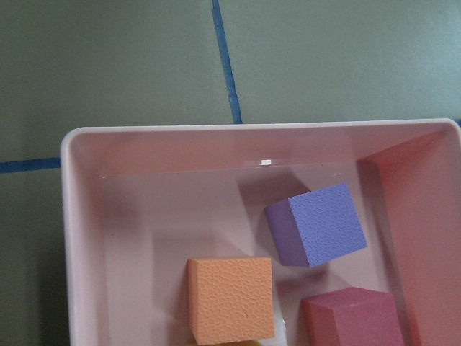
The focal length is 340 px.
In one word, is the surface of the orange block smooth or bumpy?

Bumpy

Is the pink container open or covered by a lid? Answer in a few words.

Open, with no lid

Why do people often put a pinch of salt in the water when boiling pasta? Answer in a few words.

To season the pasta

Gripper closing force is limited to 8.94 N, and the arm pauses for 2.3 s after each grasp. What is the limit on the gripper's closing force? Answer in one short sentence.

The closing force is limited to 8.94 N.

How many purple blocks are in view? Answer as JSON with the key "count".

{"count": 1}

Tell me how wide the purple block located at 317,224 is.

83 mm

